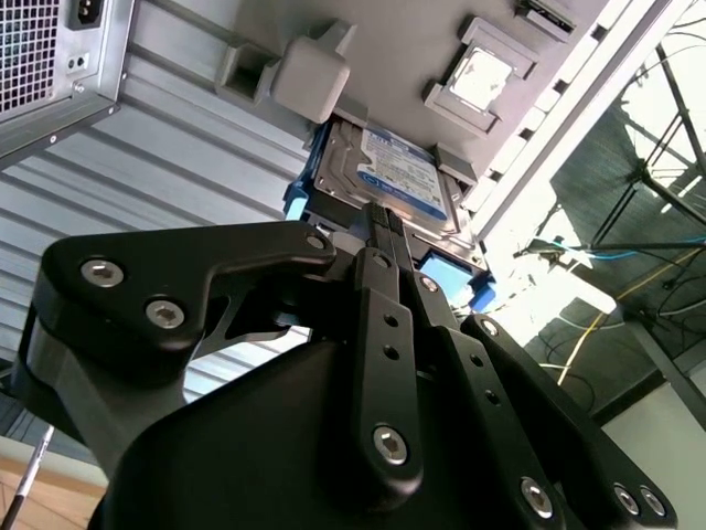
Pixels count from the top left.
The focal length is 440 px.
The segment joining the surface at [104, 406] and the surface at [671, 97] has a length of 55.0 in.
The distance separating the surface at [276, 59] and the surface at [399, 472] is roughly 11.9 in.
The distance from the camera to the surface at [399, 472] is 2.4 in.
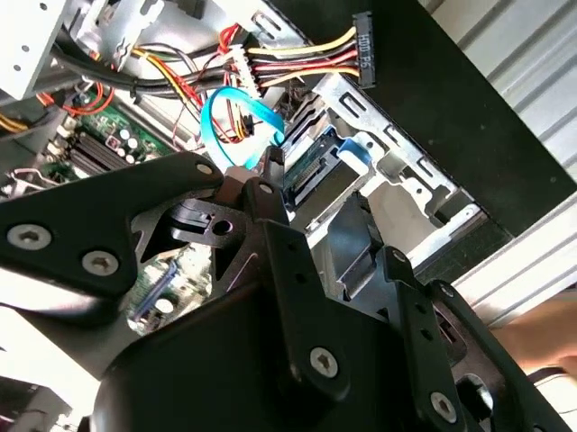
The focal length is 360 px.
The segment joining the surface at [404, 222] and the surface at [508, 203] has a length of 3.2 in.
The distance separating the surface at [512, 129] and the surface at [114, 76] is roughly 9.6 in.
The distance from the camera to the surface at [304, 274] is 3.3 in.
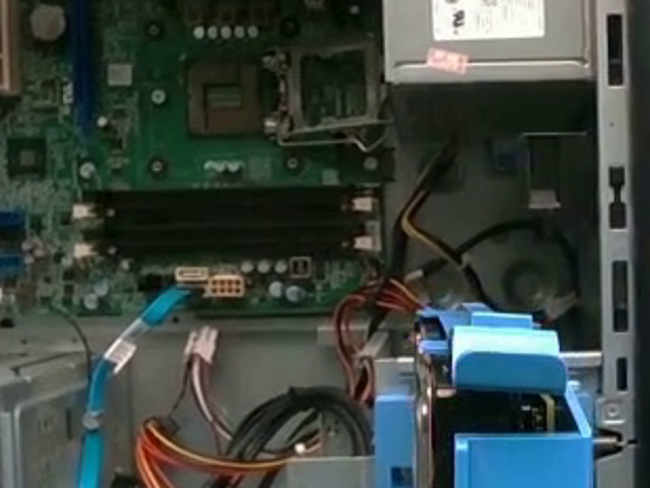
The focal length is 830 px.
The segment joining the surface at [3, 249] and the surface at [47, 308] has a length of 1.6 in.
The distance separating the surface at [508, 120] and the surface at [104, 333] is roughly 9.9 in.
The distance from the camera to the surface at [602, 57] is 11.8 in.
